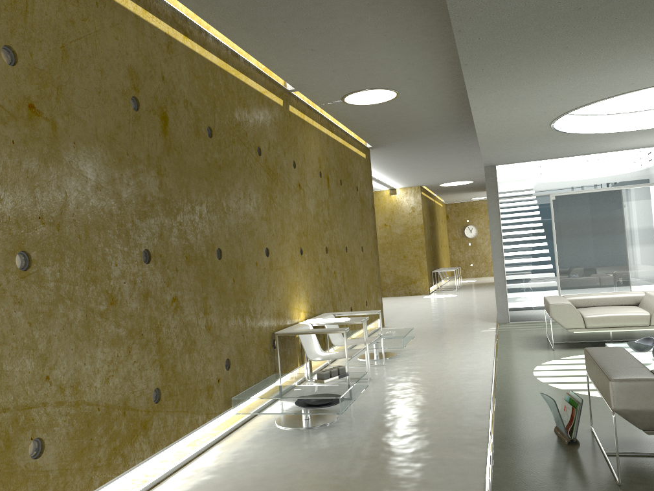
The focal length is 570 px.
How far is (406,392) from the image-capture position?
217 inches

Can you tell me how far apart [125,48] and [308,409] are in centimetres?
290

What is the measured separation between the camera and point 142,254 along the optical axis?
3.75 m

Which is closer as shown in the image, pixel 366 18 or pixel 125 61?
pixel 125 61

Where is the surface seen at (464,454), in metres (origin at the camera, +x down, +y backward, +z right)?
(1.36, -3.73, 0.90)

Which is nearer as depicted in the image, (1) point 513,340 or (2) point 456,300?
(1) point 513,340

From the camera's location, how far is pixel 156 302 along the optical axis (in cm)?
379

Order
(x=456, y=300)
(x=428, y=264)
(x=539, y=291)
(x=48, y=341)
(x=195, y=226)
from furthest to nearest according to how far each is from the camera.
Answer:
(x=428, y=264)
(x=456, y=300)
(x=539, y=291)
(x=195, y=226)
(x=48, y=341)

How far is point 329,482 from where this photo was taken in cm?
345

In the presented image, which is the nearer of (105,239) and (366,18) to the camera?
(105,239)

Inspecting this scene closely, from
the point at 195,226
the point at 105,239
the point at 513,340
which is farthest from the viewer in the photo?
the point at 513,340

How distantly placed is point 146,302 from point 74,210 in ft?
2.68

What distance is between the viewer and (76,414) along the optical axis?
3.01m

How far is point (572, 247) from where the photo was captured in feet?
31.0

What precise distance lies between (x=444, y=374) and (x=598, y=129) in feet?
13.0

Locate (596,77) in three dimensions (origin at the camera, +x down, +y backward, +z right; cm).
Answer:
(-144, -491, 230)

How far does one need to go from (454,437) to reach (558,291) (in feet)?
20.3

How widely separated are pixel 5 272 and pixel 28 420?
27.8 inches

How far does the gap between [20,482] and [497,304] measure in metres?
8.39

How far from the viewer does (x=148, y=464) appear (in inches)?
143

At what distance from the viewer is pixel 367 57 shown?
5720 mm

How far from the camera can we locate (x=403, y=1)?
14.8 feet

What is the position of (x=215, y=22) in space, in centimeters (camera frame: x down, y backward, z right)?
(-179, -462, -90)
